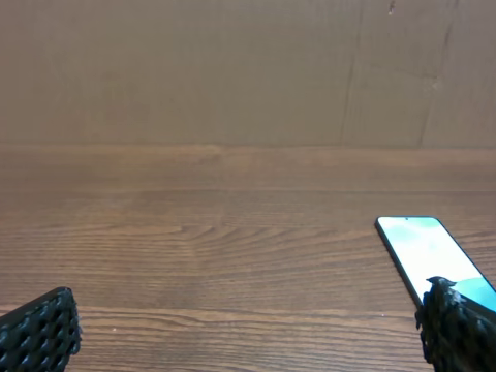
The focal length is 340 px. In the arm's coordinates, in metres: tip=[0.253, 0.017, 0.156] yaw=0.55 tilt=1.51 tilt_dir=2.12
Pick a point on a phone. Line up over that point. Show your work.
Phone: pixel (428, 254)
Where the gripper would land: below the image
Offset right in the image ≈ 0.200 m
Offset up in the image ≈ 0.204 m
Image right, in the arm's axes = (cos(yaw), sin(yaw)) = (cos(0.55), sin(0.55)) = (0.853, 0.523)
Image up, in the arm's axes = (-sin(yaw), cos(yaw)) = (-0.523, 0.853)
Move = offset right × image right + offset up × image up = 0.200 × (0.853, 0.523) + 0.204 × (-0.523, 0.853) = (0.064, 0.279) m
Goal = tip + move = (0.253, 0.017) + (0.064, 0.279) = (0.317, 0.296) m
Distance to move = √(0.064² + 0.279²) = 0.286 m
Already lined up (within 0.02 m)? 0.286 ≥ 0.02, so no
